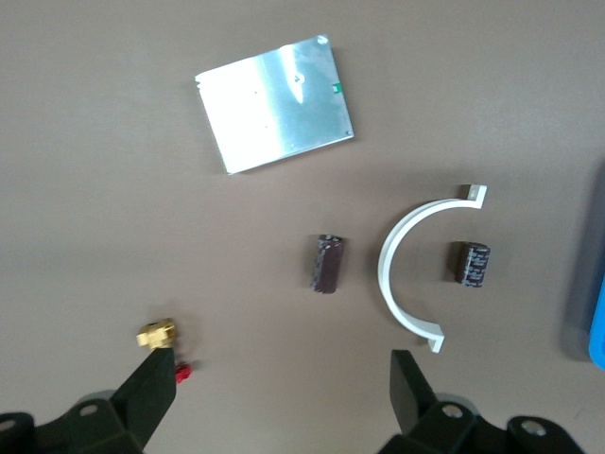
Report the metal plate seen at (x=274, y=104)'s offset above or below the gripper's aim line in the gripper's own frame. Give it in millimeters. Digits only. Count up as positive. 167
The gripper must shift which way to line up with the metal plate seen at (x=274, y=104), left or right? left
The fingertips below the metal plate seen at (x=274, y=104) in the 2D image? yes
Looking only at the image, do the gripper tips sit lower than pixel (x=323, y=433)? no
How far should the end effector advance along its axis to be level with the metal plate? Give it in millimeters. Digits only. 204
